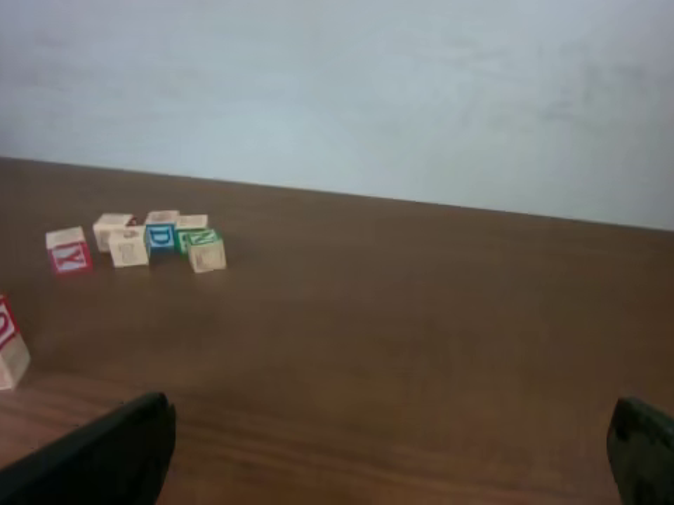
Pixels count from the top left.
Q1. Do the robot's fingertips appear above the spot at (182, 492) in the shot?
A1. yes

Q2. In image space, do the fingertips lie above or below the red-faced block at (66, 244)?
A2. below

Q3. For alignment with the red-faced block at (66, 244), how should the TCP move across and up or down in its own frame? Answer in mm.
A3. left: 303mm, down: 98mm

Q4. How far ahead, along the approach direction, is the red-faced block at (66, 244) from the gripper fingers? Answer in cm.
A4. 31.1cm

